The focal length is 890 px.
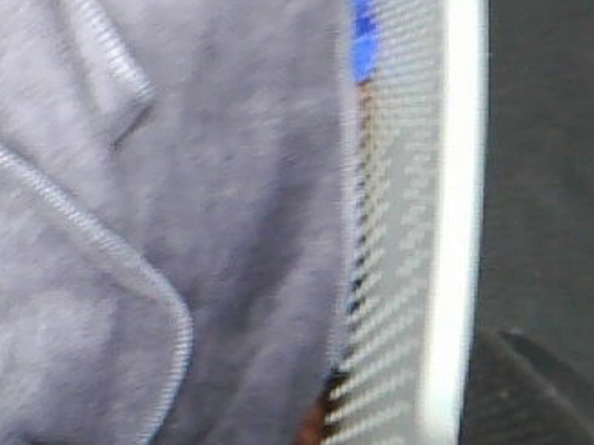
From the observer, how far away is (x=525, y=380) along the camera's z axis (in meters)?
0.106

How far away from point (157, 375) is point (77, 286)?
49 millimetres

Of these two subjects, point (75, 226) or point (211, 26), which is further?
point (211, 26)

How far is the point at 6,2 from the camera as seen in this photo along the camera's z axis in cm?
32.1

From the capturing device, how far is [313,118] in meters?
0.396

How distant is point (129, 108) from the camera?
1.073 ft

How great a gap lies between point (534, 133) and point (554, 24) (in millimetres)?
74

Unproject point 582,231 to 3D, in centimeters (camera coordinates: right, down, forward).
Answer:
(14.6, 0.4, 48.0)

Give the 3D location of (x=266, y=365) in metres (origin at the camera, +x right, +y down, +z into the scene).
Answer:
(-0.012, 0.056, 0.357)

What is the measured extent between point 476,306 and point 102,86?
0.737 ft

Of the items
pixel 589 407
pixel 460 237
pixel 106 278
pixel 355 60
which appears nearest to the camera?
pixel 589 407

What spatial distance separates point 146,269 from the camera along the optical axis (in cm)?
31.1

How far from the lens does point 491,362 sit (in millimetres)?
114

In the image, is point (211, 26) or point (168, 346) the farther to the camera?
point (211, 26)

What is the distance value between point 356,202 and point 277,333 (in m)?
0.072

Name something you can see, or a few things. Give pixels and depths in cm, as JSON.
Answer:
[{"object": "towel", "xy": [8, 255], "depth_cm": 33.2}]

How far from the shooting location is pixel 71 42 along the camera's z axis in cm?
32.1

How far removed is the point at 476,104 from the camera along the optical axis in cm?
30.8
